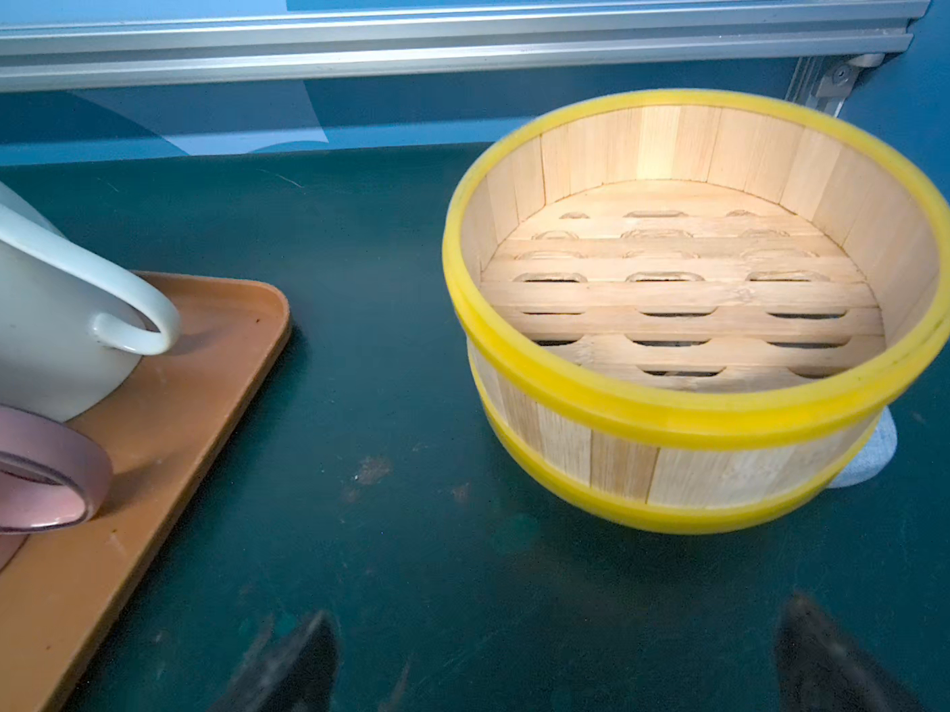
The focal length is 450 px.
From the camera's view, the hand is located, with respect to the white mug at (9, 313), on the right.
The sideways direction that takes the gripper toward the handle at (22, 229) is left.
